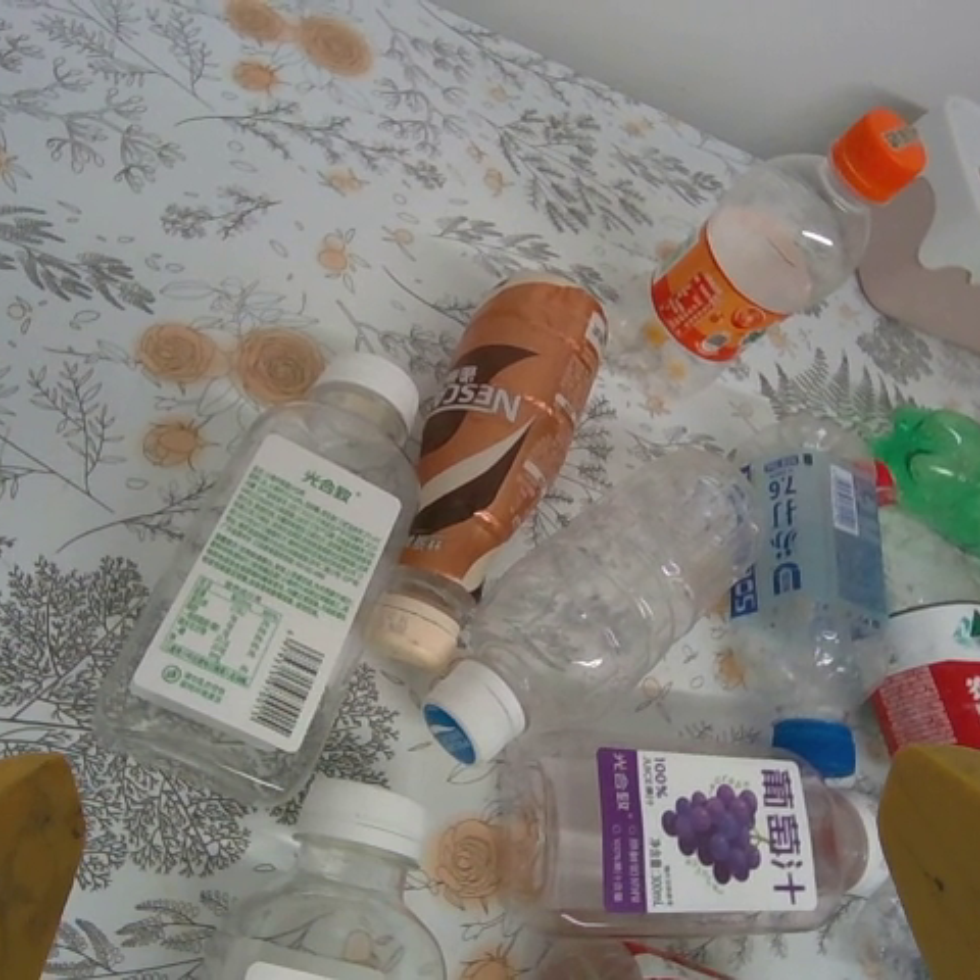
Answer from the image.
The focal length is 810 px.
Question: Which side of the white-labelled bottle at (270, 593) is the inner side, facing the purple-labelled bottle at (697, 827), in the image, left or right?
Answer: right

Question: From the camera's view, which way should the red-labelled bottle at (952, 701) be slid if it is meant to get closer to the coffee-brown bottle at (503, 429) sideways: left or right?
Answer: left

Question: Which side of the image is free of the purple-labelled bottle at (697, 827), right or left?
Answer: left

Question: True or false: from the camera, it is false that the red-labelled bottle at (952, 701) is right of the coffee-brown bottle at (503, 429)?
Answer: false

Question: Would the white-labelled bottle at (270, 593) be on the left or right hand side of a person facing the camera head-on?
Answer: right

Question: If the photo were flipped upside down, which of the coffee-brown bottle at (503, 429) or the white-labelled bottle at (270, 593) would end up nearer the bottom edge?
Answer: the coffee-brown bottle

